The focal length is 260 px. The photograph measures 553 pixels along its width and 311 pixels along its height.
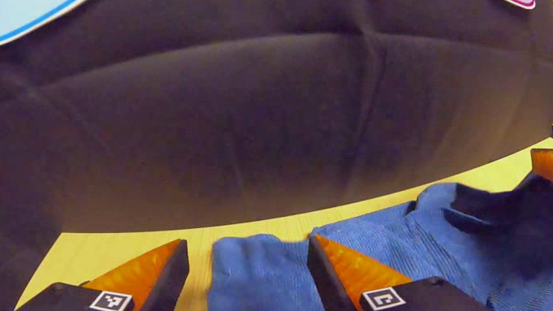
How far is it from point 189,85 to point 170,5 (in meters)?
0.081

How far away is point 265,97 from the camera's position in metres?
0.227

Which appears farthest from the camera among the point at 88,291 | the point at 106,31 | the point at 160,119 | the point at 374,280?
the point at 160,119

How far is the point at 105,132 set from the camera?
0.220m

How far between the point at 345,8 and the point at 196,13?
0.401ft

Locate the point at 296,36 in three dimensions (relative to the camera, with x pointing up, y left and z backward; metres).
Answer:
(0.110, -0.019, -0.193)

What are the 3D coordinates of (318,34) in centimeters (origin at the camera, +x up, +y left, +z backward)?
(11.5, -3.9, -19.5)

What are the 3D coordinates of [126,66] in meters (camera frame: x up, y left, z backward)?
(0.087, 0.125, -0.181)

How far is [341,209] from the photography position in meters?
0.359

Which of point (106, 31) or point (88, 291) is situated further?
point (106, 31)

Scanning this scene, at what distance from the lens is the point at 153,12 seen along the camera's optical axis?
15.7cm

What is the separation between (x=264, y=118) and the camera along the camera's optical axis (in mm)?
242

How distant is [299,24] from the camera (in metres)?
0.186

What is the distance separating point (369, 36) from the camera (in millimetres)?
200

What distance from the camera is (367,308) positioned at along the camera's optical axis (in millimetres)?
75

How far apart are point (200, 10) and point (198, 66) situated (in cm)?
5.4

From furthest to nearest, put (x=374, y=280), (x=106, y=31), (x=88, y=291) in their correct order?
1. (x=106, y=31)
2. (x=374, y=280)
3. (x=88, y=291)

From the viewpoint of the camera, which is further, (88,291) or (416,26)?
(416,26)

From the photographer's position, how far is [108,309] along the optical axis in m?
0.060

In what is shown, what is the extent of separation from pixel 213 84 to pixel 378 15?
0.537 ft

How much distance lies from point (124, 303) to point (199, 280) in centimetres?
28.0

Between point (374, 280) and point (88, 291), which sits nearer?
point (88, 291)

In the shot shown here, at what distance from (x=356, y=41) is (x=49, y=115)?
0.318 metres
